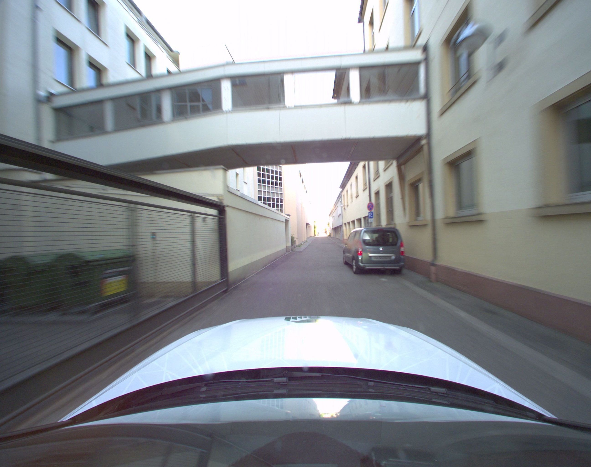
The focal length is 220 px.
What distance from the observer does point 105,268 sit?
17.2ft

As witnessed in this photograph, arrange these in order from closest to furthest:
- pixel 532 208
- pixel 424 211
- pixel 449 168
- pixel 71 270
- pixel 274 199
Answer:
1. pixel 532 208
2. pixel 71 270
3. pixel 449 168
4. pixel 424 211
5. pixel 274 199

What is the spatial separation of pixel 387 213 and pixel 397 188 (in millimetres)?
1953

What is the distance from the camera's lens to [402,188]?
9.04 metres

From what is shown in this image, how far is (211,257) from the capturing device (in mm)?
6192

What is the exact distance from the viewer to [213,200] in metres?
6.19

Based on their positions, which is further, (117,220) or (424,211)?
(424,211)

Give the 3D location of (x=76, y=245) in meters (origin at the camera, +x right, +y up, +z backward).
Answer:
(-6.70, -0.40, -6.64)

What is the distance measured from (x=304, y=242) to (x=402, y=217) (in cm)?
2508

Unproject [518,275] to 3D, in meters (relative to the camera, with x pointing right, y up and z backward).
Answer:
(3.89, -0.75, -3.93)

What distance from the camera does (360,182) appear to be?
18533mm

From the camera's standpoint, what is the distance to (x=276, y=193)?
2436 centimetres

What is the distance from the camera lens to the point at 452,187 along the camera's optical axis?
5.97 metres

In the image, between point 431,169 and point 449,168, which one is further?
point 431,169

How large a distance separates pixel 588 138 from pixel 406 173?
5470mm

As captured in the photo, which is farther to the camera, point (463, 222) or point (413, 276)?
point (413, 276)

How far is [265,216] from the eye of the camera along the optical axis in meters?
11.0

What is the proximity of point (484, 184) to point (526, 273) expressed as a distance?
6.23 ft

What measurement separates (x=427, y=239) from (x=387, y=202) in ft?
15.0

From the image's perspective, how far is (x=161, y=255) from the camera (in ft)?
20.9

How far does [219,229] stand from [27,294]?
4.52m

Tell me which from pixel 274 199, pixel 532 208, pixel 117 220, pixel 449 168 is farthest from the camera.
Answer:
pixel 274 199

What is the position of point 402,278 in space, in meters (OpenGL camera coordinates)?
(3.49, -1.55, -7.54)
